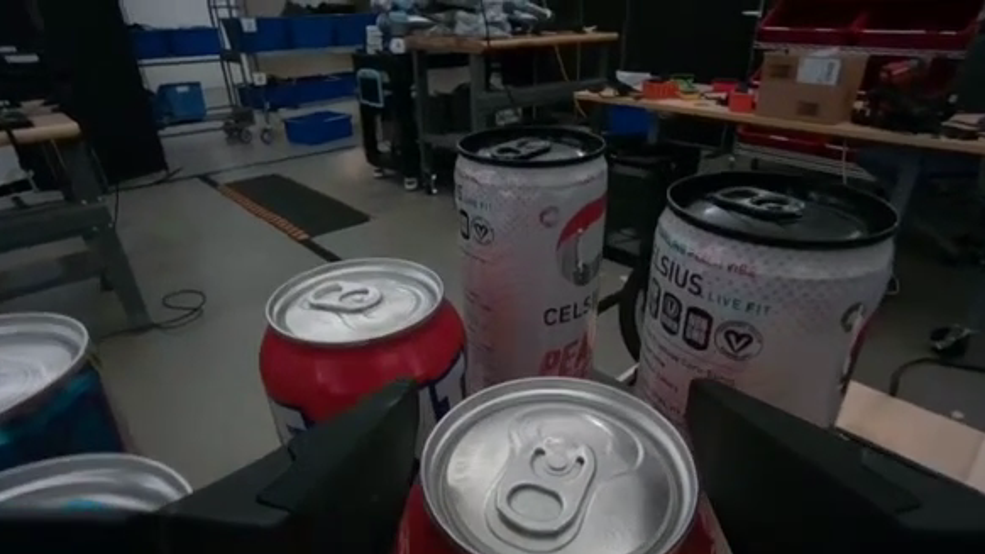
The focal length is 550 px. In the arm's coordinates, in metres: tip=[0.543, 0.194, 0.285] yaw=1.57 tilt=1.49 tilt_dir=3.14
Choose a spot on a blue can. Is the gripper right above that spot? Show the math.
Blue can: pixel (39, 417)
Going straight down, the gripper lands at: (557, 423)
Offset right in the image ≈ -0.105 m
Offset up in the image ≈ -0.001 m
Image right, in the arm's axes = (cos(yaw), sin(yaw)) = (cos(1.57), sin(1.57)) = (0.001, 1.000)
Image up, in the arm's axes = (-sin(yaw), cos(yaw)) = (-1.000, 0.001)
Move = offset right · image right + offset up · image up = -0.105 · (0.001, 1.000) + (-0.001) · (-1.000, 0.001) = (0.001, -0.105) m
New position = tip + move = (0.543, 0.194) + (0.001, -0.105) = (0.544, 0.089) m
Length of the move = √(0.001² + (-0.105)²) = 0.105 m
Lined up (within 0.02 m)? 0.105 ≥ 0.02, so no
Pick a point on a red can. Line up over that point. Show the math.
Red can: pixel (363, 319)
Going straight down, the gripper lands at: (557, 423)
Offset right in the image ≈ -0.051 m
Offset up in the image ≈ 0.050 m
Image right, in the arm's axes = (cos(yaw), sin(yaw)) = (cos(1.57), sin(1.57)) = (0.001, 1.000)
Image up, in the arm's axes = (-sin(yaw), cos(yaw)) = (-1.000, 0.001)
Move = offset right · image right + offset up · image up = -0.051 · (0.001, 1.000) + 0.050 · (-1.000, 0.001) = (-0.050, -0.051) m
New position = tip + move = (0.543, 0.194) + (-0.050, -0.051) = (0.493, 0.143) m
Length of the move = √((-0.050)² + (-0.051)²) = 0.071 m
Lined up before the move (within 0.02 m)? 0.071 ≥ 0.02, so no
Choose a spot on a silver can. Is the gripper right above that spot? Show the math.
Silver can: pixel (528, 168)
Going straight down, the gripper lands at: (557, 423)
Offset right in the image ≈ -0.004 m
Offset up in the image ≈ 0.091 m
Image right, in the arm's axes = (cos(yaw), sin(yaw)) = (cos(1.57), sin(1.57)) = (0.001, 1.000)
Image up, in the arm's axes = (-sin(yaw), cos(yaw)) = (-1.000, 0.001)
Move = offset right · image right + offset up · image up = -0.004 · (0.001, 1.000) + 0.091 · (-1.000, 0.001) = (-0.091, -0.004) m
New position = tip + move = (0.543, 0.194) + (-0.091, -0.004) = (0.452, 0.190) m
Length of the move = √((-0.091)² + (-0.004)²) = 0.091 m
Lined up (within 0.02 m)? 0.091 ≥ 0.02, so no
